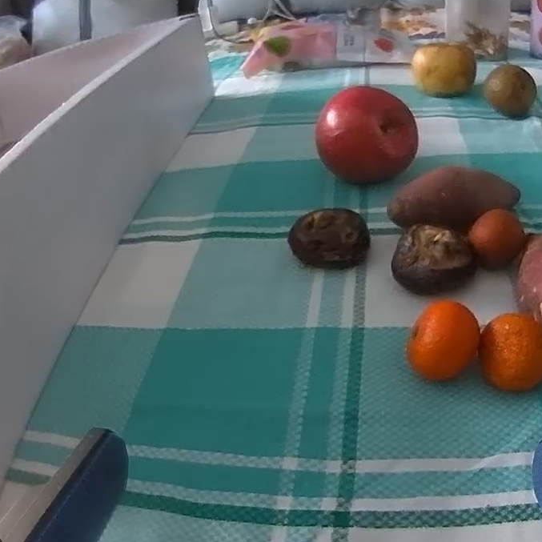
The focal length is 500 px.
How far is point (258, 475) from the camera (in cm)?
18.0
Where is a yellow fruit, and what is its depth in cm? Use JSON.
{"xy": [442, 65], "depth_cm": 42.6}
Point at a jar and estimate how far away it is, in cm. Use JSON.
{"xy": [477, 0], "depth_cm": 51.1}
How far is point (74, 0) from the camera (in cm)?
119.3
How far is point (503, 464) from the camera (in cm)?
17.1
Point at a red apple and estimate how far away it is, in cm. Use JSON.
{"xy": [366, 130], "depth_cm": 29.9}
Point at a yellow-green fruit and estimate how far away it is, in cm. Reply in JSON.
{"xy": [508, 86], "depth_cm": 38.3}
